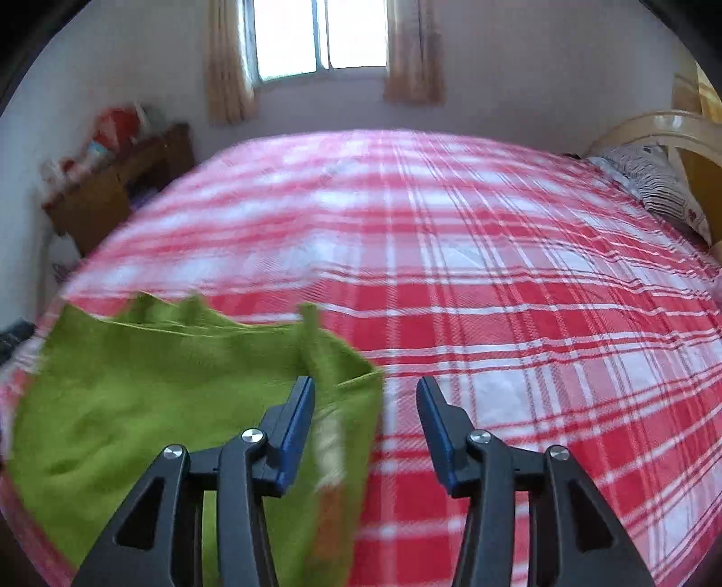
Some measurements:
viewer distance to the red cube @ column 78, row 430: no red cube in this image
